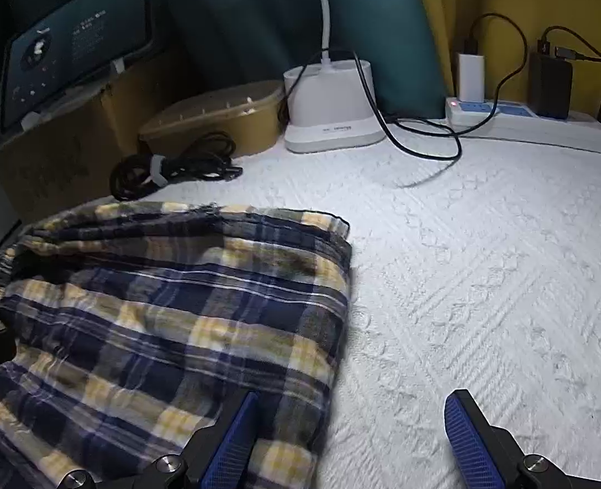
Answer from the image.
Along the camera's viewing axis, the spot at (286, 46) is 34.9 cm out.
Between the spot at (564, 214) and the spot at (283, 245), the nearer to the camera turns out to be the spot at (283, 245).
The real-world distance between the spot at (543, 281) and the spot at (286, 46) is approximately 35.4 cm.
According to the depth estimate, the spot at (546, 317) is 13.2 cm from the camera.
